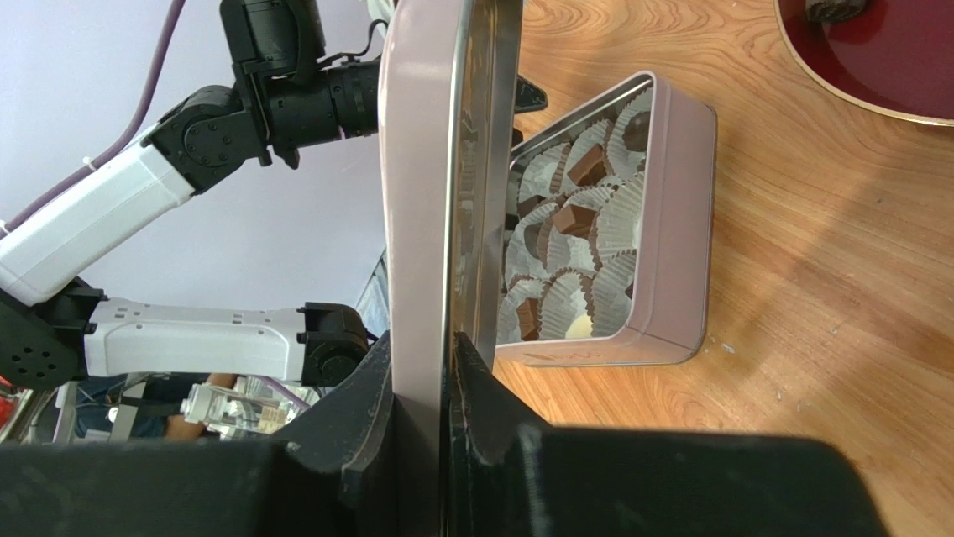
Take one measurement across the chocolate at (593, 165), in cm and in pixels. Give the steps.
Real size: about 3.1 cm
Edge pixels: (574, 183), (605, 156)
Apparent size = sqrt((605 - 574)^2 + (183 - 156)^2) = 41 px
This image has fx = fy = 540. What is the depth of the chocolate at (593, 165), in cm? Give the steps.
Distance = focal length * real size / apparent size = 540 * 3.1 / 41 = 40.8 cm
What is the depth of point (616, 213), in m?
0.37
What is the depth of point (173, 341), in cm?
50.3
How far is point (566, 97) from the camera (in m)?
0.53
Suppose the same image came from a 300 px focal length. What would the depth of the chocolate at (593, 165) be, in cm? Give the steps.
Distance = focal length * real size / apparent size = 300 * 3.1 / 41 = 22.7 cm
